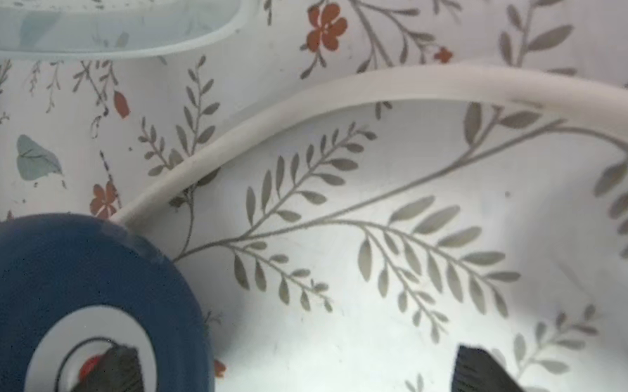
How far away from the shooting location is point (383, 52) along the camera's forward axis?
11.8cm

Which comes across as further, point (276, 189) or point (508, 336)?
point (276, 189)

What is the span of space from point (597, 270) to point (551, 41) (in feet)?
0.152

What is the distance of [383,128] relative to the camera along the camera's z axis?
4.80 inches

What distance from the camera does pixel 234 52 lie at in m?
0.140

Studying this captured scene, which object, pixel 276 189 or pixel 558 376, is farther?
pixel 276 189

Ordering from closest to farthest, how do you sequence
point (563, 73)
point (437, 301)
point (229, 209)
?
1. point (563, 73)
2. point (437, 301)
3. point (229, 209)

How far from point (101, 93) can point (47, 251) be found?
0.079m

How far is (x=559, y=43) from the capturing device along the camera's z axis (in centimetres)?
10.0

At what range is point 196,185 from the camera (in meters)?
0.156

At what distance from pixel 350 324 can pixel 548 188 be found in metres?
0.061

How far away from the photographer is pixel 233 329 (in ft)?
0.515

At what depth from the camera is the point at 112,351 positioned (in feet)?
0.310

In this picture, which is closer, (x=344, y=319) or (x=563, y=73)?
(x=563, y=73)

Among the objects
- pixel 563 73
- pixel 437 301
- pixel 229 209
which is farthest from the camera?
pixel 229 209

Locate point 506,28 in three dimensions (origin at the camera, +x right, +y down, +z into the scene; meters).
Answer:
(0.044, -0.036, 0.104)

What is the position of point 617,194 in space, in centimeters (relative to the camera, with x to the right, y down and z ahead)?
(6.3, -0.1, 10.1)

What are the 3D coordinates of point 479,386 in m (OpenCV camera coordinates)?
(0.030, 0.031, 0.093)

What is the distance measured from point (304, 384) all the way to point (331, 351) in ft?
0.046

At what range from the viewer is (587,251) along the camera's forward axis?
106mm

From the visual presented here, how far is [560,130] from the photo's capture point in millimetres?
104

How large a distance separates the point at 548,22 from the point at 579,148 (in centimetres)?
2.6

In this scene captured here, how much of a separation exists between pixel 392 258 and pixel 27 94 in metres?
0.167
